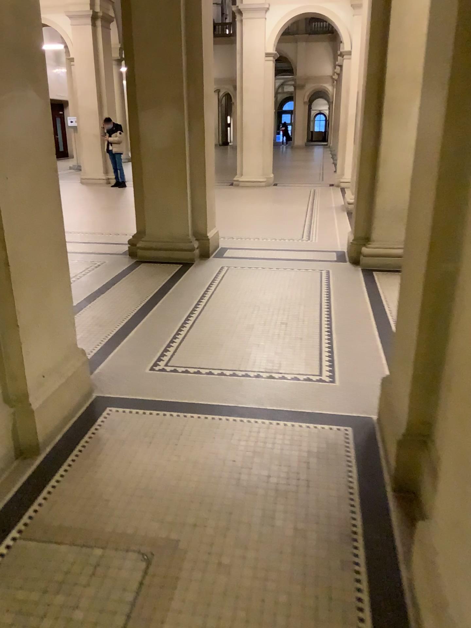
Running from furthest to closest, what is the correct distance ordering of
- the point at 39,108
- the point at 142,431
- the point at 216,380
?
the point at 216,380 > the point at 142,431 > the point at 39,108

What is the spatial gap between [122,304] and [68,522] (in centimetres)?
267

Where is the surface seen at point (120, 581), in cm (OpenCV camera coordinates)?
(-40, 95, 181)

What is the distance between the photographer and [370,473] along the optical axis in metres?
2.38

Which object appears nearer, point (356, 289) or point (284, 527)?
point (284, 527)

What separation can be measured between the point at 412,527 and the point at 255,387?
1.34 meters

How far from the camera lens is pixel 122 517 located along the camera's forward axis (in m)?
2.12

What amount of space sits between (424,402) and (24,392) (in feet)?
5.86

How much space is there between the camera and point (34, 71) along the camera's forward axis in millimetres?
2316

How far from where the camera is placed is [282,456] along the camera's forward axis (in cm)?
251

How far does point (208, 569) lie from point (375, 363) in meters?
2.00

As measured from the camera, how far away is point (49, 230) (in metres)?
2.52

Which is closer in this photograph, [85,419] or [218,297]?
[85,419]

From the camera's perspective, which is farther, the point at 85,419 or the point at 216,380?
the point at 216,380

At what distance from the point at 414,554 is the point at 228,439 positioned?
111 centimetres

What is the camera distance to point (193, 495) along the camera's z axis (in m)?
2.24

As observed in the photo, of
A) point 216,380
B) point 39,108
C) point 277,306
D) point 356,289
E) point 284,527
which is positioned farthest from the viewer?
point 356,289

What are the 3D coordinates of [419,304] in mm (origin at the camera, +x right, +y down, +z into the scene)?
(729, -11, 2053)

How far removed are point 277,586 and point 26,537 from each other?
98 centimetres

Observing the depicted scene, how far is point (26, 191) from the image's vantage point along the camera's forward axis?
7.62 ft

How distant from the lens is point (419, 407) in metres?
2.14

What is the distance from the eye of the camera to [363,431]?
270cm

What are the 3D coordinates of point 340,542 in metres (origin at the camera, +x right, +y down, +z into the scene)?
(0.41, 0.90, 1.99)
